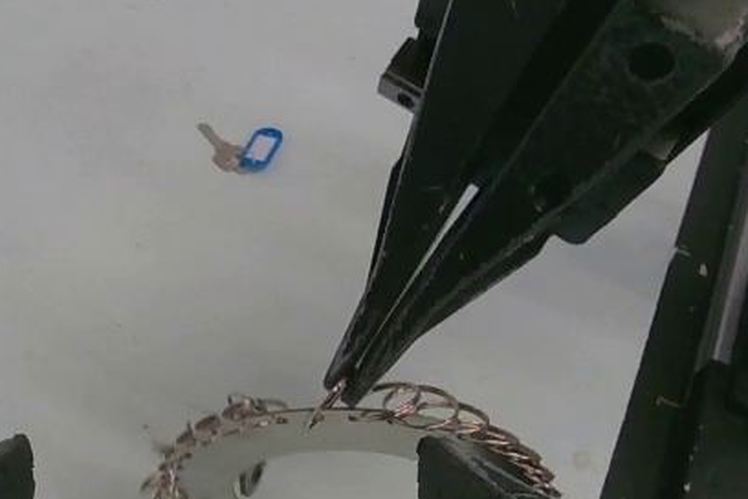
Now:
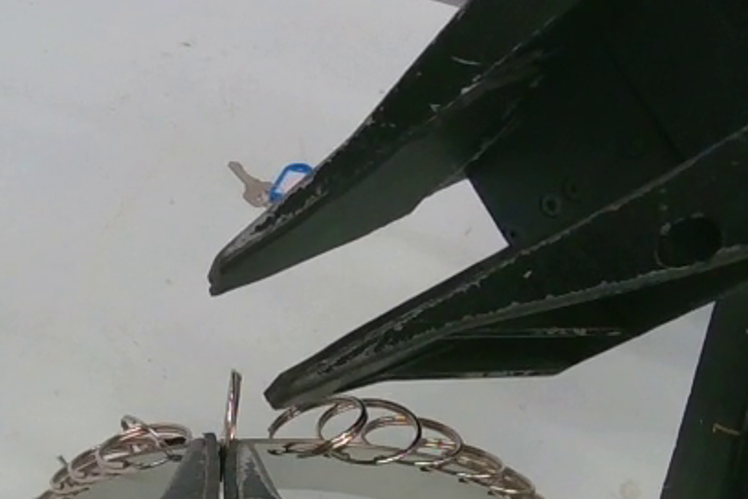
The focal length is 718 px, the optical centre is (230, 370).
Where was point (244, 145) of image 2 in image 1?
[214, 107]
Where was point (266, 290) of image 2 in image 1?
[237, 257]
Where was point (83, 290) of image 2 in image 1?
[50, 252]
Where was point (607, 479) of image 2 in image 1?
[562, 448]
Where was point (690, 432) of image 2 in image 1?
[637, 403]
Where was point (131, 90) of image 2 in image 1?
[96, 43]
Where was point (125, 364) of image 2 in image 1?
[95, 328]
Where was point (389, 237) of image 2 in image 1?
[358, 206]
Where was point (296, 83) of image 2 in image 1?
[265, 44]
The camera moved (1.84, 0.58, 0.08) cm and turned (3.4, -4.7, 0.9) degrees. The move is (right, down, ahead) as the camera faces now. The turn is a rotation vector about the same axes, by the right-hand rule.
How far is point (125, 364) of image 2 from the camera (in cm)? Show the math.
In image 1: (95, 328)
Lens distortion: small
Without the rotation = (95, 328) rotated by (-3.4, 4.7, -0.9) degrees = (155, 373)
Shift in x = 155 − 125 = 30 px
Pixels from centre = 155 − 230 = -75 px
Depth = (focal length × move right − pixels from centre × move ahead) / shift = (718 × 1.84 − (-75) × 0.08) / 30 = (1321.12 − (-6)) / 30 = 1327.12 / 30 = 44.2 cm
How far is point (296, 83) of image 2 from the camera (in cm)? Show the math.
In image 1: (265, 44)
Lens distortion: small
Without the rotation = (265, 44) rotated by (-3.4, 4.7, -0.9) degrees = (318, 91)
Shift in x = 318 − 296 = 22 px
Pixels from centre = 318 − 230 = 88 px
Depth = (focal length × move right − pixels from centre × move ahead) / shift = (718 × 1.84 − 88 × 0.08) / 22 = (1321.12 − 7.04) / 22 = 1314.08 / 22 = 59.7 cm
